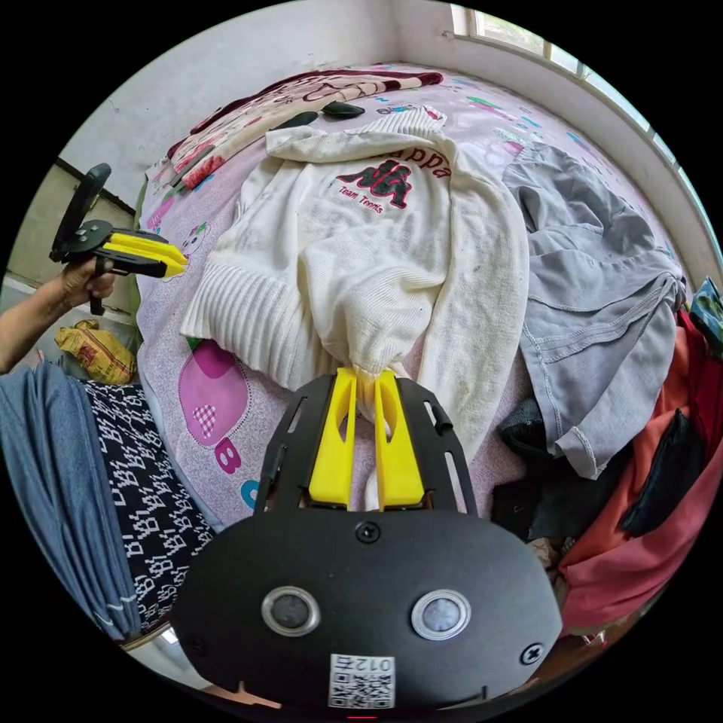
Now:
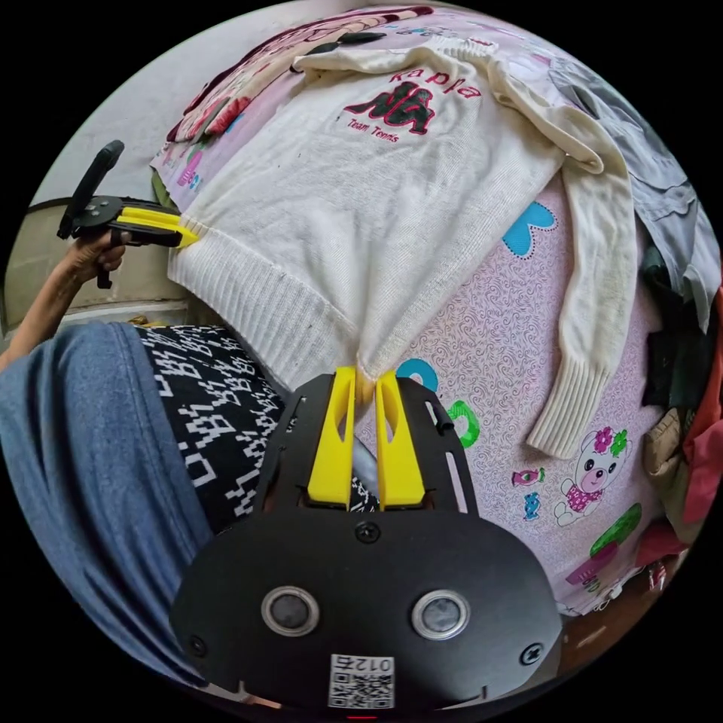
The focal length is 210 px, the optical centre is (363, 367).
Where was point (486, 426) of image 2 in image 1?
hidden
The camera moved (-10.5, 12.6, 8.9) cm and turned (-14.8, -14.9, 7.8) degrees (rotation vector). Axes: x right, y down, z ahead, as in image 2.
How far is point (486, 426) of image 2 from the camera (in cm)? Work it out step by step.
Same point in image 1: hidden, so can't triangulate
Depth by eye ≈ 22.0 cm
